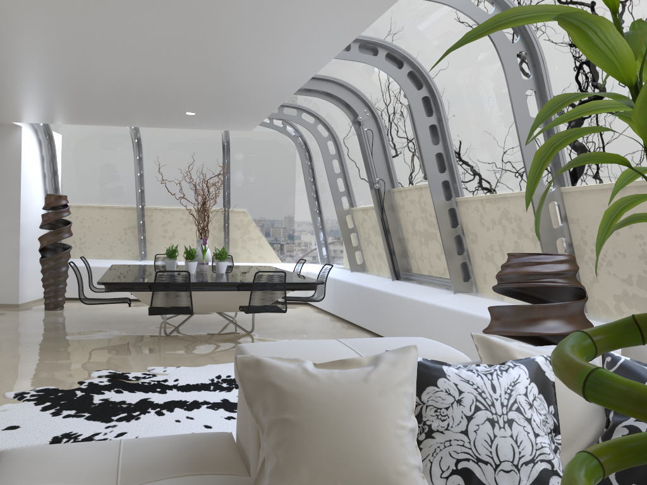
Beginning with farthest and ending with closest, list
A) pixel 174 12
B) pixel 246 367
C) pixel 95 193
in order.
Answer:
1. pixel 95 193
2. pixel 174 12
3. pixel 246 367

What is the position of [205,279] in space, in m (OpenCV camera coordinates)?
(-1.35, 0.42, 6.43)

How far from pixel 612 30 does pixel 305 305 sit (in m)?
9.99

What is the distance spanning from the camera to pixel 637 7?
3.43 m

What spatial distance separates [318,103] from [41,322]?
4.92 m

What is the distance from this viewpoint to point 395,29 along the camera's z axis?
522cm

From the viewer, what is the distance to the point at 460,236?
234 inches

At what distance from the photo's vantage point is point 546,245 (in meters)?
4.41

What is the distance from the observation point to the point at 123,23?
14.2 feet

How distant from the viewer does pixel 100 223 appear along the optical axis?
10.3 metres

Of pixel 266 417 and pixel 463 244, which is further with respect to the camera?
pixel 463 244

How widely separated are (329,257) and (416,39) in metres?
5.90

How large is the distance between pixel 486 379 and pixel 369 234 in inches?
258

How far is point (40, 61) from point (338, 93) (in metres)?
3.32

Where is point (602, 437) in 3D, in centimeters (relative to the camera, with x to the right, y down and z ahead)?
(94, 66, 189)

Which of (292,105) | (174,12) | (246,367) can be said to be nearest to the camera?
(246,367)

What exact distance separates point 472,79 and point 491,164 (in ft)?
2.61

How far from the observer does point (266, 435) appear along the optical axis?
1.68 m

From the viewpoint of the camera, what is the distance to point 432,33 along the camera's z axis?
16.6 ft

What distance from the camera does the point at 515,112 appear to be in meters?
4.29

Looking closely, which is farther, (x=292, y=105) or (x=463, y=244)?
(x=292, y=105)

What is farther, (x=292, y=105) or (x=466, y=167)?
(x=292, y=105)

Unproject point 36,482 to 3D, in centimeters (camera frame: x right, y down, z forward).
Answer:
(-94, 79, 184)
